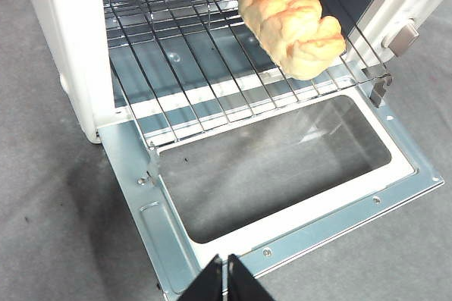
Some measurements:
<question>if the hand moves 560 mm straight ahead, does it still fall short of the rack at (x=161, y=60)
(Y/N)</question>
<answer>N</answer>
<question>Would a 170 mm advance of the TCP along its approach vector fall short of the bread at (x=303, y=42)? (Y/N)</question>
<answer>Y</answer>
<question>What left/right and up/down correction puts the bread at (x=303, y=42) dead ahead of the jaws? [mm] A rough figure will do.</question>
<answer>right by 66 mm, then up by 80 mm</answer>
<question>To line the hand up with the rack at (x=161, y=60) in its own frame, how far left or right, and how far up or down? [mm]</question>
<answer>left by 65 mm, then up by 65 mm</answer>
